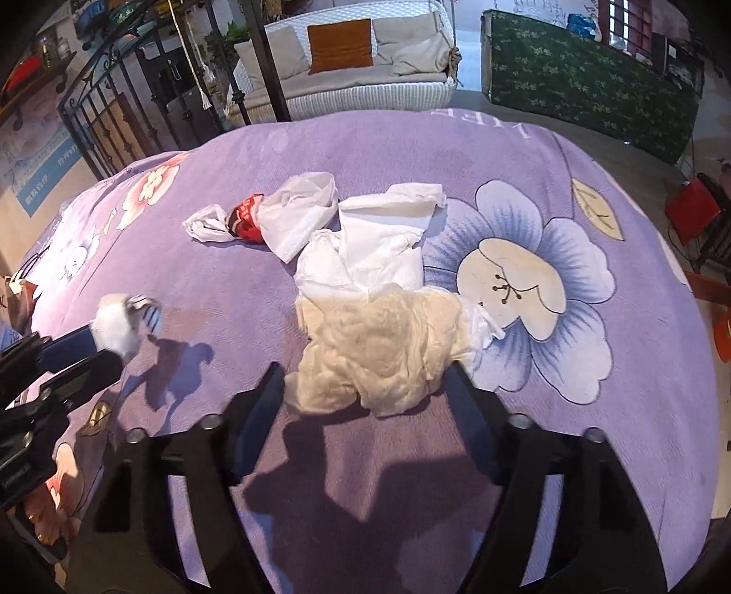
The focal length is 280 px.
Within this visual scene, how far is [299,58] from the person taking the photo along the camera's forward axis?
1225 millimetres

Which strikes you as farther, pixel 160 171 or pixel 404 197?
pixel 160 171

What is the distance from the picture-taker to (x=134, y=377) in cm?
14.9

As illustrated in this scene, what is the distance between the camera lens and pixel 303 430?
12.6 centimetres

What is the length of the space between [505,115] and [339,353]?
2.012 metres

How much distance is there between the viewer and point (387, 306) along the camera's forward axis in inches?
4.48

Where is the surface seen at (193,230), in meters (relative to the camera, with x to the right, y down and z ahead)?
(-0.157, -0.059, 0.212)

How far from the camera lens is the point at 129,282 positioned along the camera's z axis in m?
0.204

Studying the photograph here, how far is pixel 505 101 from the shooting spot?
1.484 meters

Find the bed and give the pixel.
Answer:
[639,411]

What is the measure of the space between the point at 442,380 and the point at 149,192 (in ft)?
1.410

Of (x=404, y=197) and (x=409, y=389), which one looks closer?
(x=409, y=389)

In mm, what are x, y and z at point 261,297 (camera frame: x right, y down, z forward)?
(-68, 0, 170)

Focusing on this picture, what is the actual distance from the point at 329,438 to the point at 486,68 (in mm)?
2372

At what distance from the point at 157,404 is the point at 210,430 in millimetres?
122

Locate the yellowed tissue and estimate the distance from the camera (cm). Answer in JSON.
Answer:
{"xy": [379, 352], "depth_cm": 11.0}

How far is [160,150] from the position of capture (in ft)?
2.722

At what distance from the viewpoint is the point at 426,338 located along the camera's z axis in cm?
11.4

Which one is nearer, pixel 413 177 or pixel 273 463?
pixel 273 463
